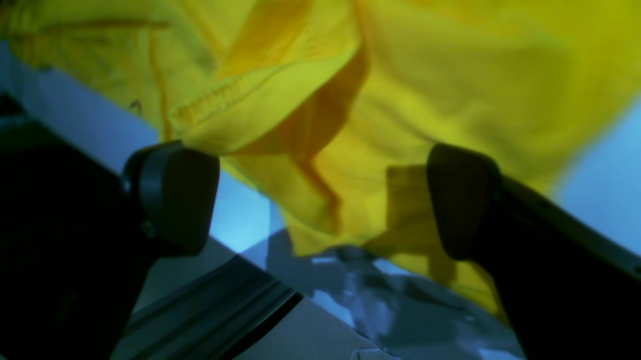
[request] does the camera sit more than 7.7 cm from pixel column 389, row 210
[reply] yes
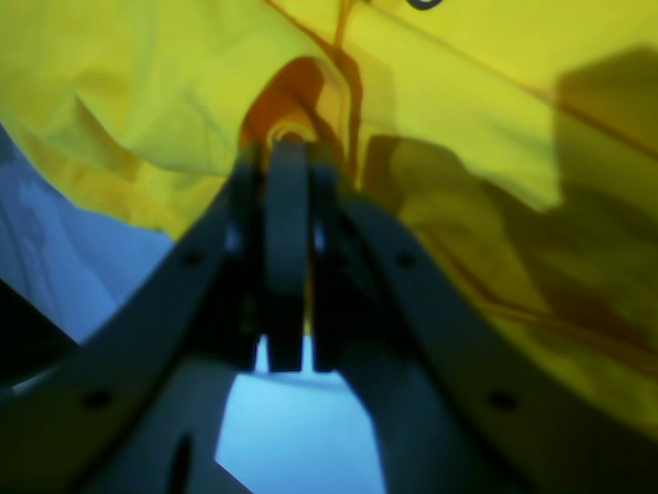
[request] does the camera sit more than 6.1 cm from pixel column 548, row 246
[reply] yes
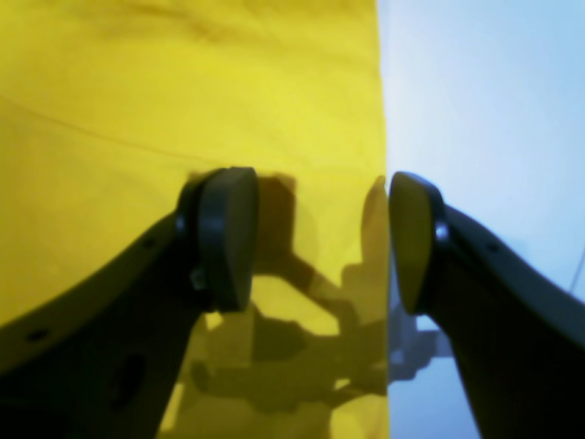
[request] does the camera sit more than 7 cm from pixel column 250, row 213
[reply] yes
